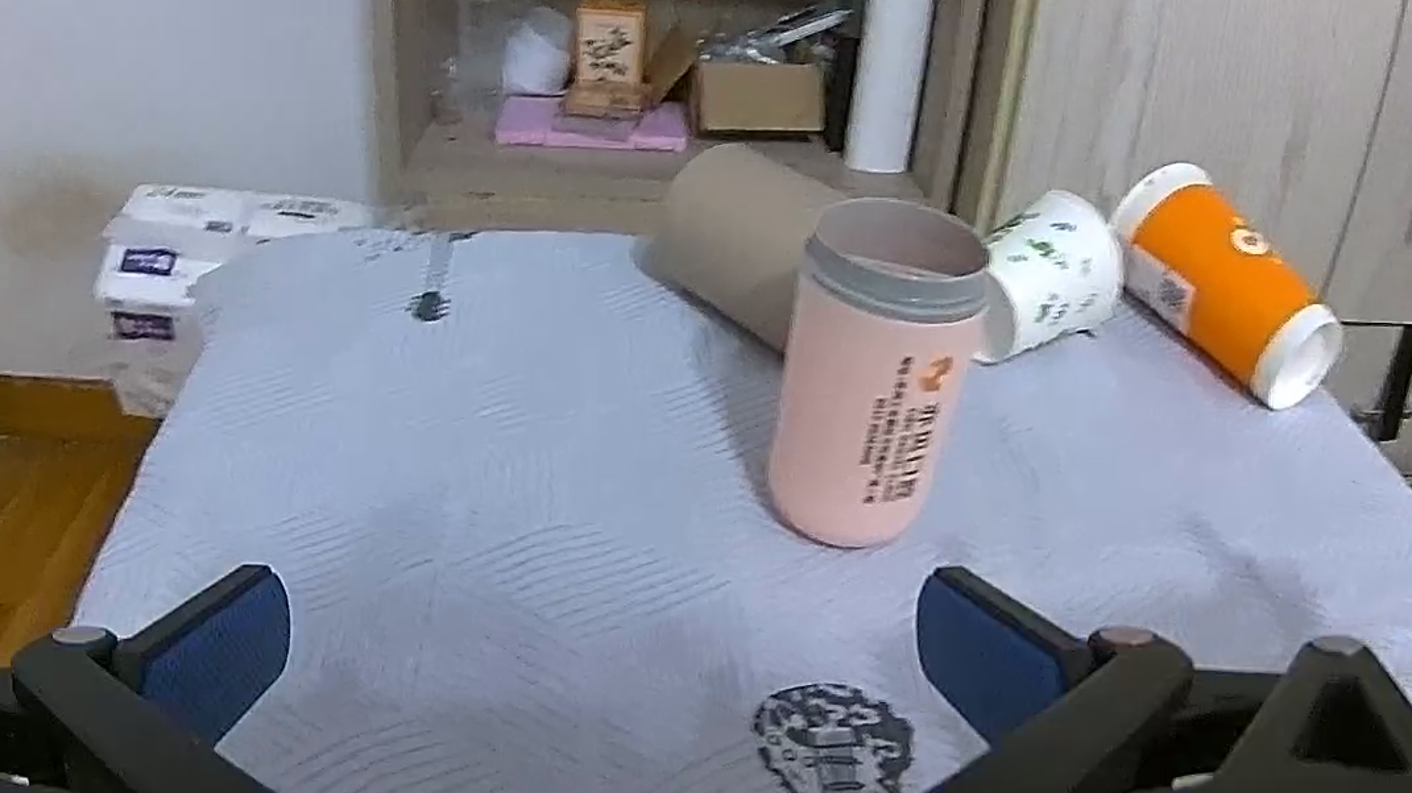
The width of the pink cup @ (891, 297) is 57mm.
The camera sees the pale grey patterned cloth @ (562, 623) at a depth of 306mm.
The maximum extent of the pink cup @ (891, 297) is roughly 119mm.
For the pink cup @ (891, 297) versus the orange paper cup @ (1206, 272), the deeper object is the orange paper cup.
